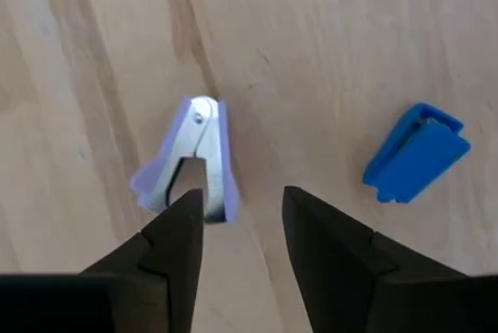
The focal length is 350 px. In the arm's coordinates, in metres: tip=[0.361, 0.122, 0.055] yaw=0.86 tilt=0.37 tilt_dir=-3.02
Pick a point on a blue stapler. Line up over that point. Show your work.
Blue stapler: pixel (416, 152)
Where the gripper would land: (264, 168)
Error right in the picture ≈ 0.056 m
Error up in the picture ≈ 0.013 m
Picture right, in the arm's axes = (cos(yaw), sin(yaw)) = (cos(0.86), sin(0.86)) = (0.652, 0.758)
Picture up, in the arm's axes = (-sin(yaw), cos(yaw)) = (-0.758, 0.652)
Move = error right × picture right + error up × picture up = 0.056 × (0.652, 0.758) + 0.013 × (-0.758, 0.652) = (0.027, 0.051) m
Target = tip + move = (0.361, 0.122) + (0.027, 0.051) = (0.388, 0.173) m
Distance to move = √(0.027² + 0.051²) = 0.058 m
Lined up before moving (within 0.02 m)? 0.058 ≥ 0.02, so no
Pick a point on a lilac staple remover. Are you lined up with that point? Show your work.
Lilac staple remover: pixel (213, 143)
Where the gripper would land: (264, 168)
Error right in the picture ≈ -0.020 m
Error up in the picture ≈ 0.012 m
Picture right, in the arm's axes = (cos(yaw), sin(yaw)) = (cos(0.86), sin(0.86)) = (0.652, 0.758)
Picture up, in the arm's axes = (-sin(yaw), cos(yaw)) = (-0.758, 0.652)
Move = error right × picture right + error up × picture up = -0.020 × (0.652, 0.758) + 0.012 × (-0.758, 0.652) = (-0.022, -0.007) m
Target = tip + move = (0.361, 0.122) + (-0.022, -0.007) = (0.339, 0.115) m
Distance to move = √((-0.022)² + (-0.007)²) = 0.023 m
Lined up (within 0.02 m)? 0.023 ≥ 0.02, so no
